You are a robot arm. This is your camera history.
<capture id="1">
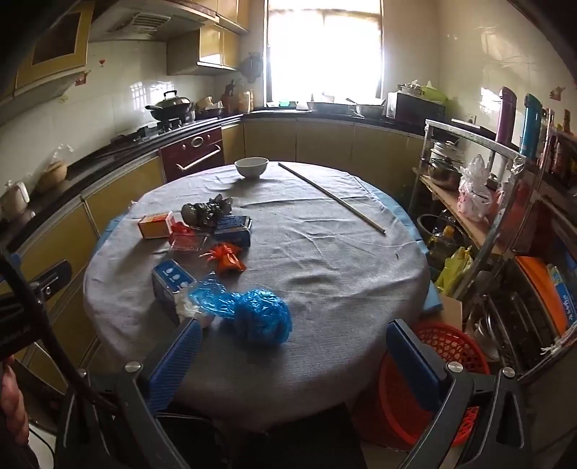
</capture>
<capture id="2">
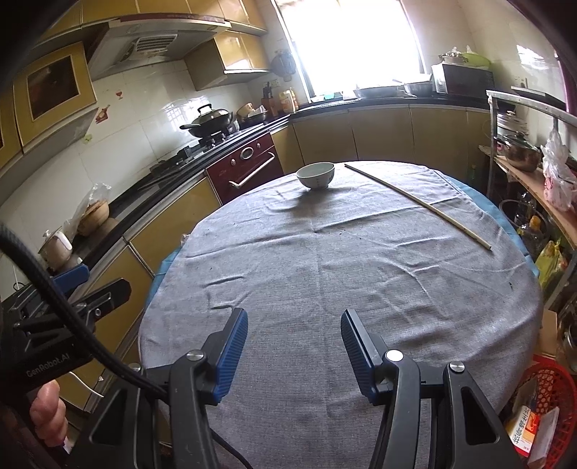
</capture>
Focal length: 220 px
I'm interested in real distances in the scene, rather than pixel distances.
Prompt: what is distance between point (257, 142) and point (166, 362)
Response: 1.11 m

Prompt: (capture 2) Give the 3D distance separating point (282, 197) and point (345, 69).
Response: 1.77 m

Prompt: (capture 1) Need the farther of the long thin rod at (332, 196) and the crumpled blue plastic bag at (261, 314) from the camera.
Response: The long thin rod

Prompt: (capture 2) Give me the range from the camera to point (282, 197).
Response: 0.65 m

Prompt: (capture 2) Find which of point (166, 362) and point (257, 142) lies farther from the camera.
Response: Point (257, 142)

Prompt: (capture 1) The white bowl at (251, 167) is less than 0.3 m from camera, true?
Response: No

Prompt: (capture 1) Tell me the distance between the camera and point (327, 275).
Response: 0.37 m

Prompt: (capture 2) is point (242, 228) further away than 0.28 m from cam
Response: Yes

